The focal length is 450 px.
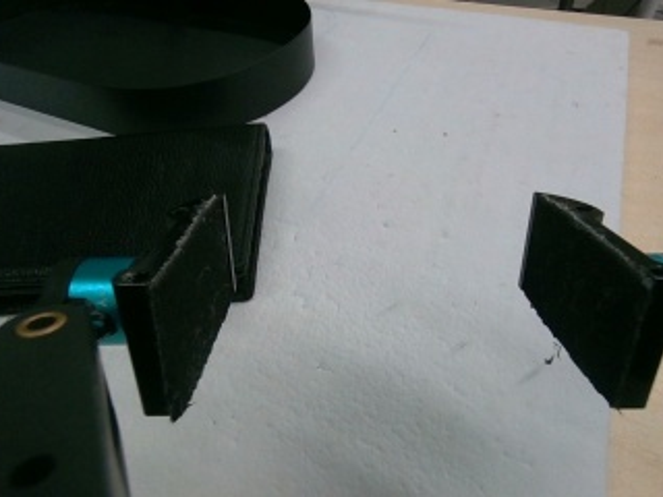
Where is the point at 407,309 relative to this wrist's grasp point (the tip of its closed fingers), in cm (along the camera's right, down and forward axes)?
(1.5, 1.3, 4.3)

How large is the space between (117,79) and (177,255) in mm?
264

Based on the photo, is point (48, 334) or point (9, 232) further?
point (9, 232)

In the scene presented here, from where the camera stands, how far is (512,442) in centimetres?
12.3

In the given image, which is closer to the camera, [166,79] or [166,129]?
[166,129]

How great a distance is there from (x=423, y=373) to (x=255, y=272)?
0.236 ft

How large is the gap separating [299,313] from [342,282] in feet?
0.066

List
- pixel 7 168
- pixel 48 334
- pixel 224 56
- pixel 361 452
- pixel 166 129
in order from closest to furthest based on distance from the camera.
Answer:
pixel 48 334 → pixel 361 452 → pixel 7 168 → pixel 166 129 → pixel 224 56

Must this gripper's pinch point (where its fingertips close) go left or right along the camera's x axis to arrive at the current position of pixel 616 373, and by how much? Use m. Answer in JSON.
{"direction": "right", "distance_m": 0.038}

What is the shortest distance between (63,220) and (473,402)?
0.161 m

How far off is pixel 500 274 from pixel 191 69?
239mm

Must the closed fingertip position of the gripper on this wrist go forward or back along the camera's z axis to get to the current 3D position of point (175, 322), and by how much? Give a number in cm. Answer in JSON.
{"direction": "back", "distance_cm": 3.2}

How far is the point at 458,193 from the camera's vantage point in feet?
0.637

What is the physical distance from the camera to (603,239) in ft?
0.263

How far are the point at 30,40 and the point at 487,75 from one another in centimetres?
33.9

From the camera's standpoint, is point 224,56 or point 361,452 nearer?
point 361,452

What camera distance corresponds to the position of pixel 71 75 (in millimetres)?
301

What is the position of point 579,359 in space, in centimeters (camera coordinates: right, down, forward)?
(4.9, 2.2, 8.7)

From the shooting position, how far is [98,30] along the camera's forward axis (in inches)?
13.95

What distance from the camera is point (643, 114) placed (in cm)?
22.8

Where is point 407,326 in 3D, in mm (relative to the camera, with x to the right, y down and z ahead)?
(26, 26, 151)

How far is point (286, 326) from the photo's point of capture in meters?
0.155

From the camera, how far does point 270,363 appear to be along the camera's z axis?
0.146 metres

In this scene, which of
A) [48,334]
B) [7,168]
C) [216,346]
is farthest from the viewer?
[7,168]

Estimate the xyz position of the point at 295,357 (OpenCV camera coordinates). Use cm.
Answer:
(-1.2, 3.5, 14.6)

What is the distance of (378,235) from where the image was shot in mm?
181

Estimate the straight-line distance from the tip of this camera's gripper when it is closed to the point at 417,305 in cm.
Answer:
4.9
